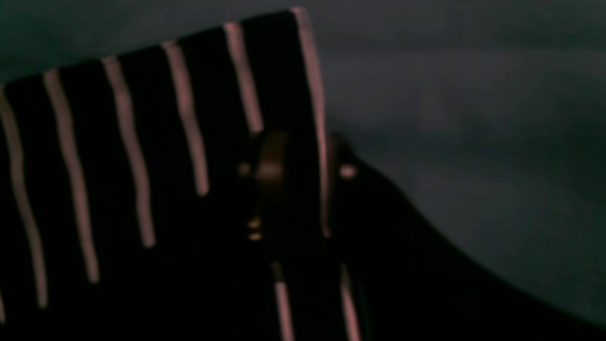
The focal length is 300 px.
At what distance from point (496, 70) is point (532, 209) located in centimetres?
4.9

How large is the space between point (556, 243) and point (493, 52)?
6.8cm

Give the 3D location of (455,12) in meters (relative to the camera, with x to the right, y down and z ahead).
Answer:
(0.053, -0.055, 0.104)

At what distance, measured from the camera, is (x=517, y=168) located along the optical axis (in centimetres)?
10.2

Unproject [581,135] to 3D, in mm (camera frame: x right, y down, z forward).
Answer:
(94, -12, 100)

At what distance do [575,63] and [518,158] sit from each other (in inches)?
1.48

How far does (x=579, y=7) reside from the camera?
0.10 m

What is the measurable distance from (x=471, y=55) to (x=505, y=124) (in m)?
0.03

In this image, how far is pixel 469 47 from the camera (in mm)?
104

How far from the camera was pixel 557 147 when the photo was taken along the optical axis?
0.10 metres

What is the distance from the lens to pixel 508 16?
102mm

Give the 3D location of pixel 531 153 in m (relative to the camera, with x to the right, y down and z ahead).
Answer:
(0.078, -0.006, 0.101)

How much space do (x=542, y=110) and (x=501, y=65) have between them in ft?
0.07

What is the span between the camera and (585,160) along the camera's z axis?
9.9 centimetres

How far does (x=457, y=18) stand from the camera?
0.10 m

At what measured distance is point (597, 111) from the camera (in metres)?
0.10

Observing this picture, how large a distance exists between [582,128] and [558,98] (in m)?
0.01

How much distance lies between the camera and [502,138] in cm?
10.2
